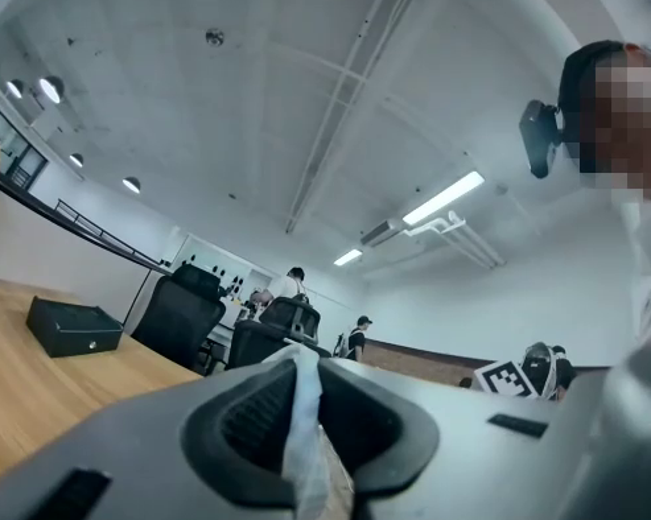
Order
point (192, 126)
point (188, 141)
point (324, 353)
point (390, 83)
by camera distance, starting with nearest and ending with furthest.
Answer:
point (324, 353), point (390, 83), point (192, 126), point (188, 141)

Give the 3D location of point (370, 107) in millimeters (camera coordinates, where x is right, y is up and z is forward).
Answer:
(522, 1655, 1857)

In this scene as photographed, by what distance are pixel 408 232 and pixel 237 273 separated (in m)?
4.616

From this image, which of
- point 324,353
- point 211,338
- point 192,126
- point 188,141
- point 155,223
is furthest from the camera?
point 155,223

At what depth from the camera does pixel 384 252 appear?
3.541 meters

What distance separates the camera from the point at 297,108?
2271 mm

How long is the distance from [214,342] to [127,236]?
16.622 feet

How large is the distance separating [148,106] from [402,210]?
517.8 centimetres

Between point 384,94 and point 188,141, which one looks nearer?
point 384,94

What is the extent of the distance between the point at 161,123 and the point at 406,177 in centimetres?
474.5

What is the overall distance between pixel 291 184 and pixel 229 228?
2499 millimetres

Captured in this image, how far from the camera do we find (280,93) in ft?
6.891

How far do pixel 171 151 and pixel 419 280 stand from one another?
6234mm

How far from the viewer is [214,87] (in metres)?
2.102

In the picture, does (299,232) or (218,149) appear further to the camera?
(299,232)

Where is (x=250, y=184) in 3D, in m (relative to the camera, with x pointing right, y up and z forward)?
(-1.704, 1.764, 4.202)

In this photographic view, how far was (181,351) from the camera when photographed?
3.139ft

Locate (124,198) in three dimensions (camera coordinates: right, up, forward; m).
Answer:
(-5.588, 1.780, 3.859)

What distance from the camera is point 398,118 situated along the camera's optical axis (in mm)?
1955

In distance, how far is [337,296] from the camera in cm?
536.3

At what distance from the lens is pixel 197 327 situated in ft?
3.507

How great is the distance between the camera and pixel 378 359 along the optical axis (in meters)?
4.046

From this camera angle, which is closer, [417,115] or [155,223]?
[417,115]
